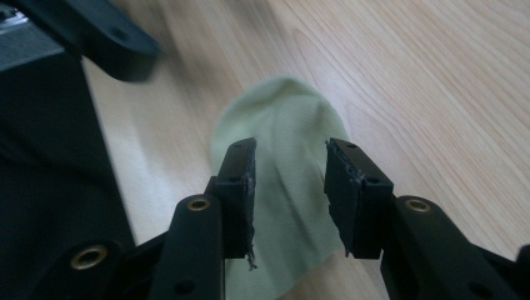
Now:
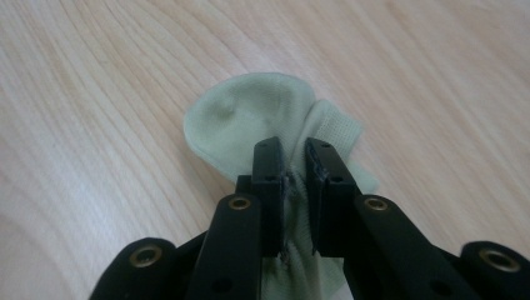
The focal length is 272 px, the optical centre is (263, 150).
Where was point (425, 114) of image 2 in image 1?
out of view
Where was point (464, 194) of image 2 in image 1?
out of view
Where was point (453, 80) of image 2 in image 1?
out of view
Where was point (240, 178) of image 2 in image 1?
on the gripper
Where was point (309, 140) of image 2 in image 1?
on the gripper
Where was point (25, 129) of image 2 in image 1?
out of view
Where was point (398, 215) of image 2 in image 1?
on the gripper
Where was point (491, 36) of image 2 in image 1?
out of view
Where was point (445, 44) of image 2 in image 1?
out of view
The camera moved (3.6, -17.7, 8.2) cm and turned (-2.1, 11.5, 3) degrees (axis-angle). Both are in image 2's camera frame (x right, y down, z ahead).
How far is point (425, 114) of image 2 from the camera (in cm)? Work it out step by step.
Same point in image 1: out of view, so can't triangulate
Depth by eye ≈ 14.3 cm
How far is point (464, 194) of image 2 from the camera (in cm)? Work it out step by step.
Same point in image 1: out of view, so can't triangulate
Depth by eye ≈ 13.2 cm
